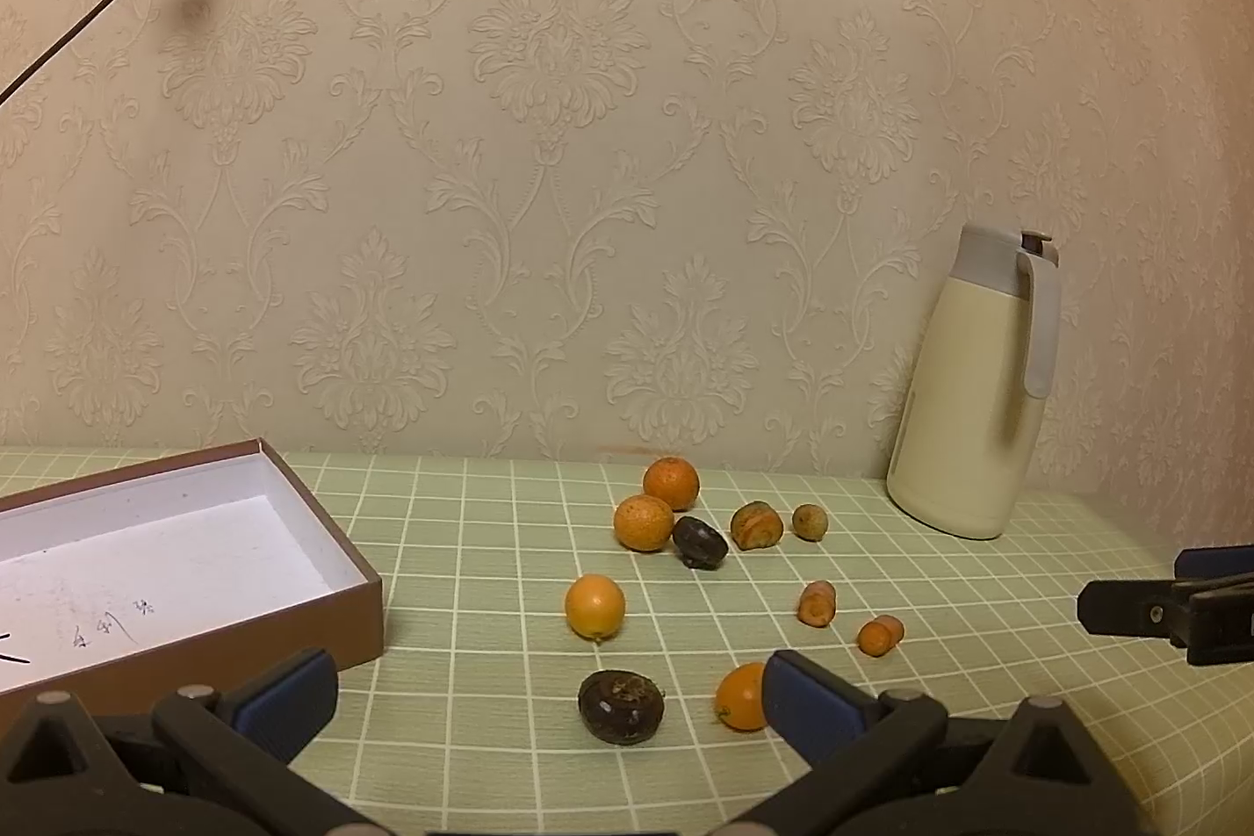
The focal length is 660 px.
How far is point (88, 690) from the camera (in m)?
0.214
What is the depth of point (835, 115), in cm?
46.6
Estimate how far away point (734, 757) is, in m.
0.277
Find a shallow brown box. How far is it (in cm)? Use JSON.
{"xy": [130, 544], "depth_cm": 37.3}
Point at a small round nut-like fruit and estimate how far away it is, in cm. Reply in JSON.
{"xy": [810, 522], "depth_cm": 46.4}
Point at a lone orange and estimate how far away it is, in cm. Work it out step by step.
Position in the image: (594, 606)
Edges: (588, 640), (601, 575)
Size in the image = √((601 − 588)² + (640 − 575)²) = 66 px
Physical size ≈ 3.5 cm
Distance from the camera = focal length × physical size ÷ size in the image = 660 × 3.5 ÷ 66 = 35.0 cm
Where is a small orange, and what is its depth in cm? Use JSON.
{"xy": [740, 697], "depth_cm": 28.6}
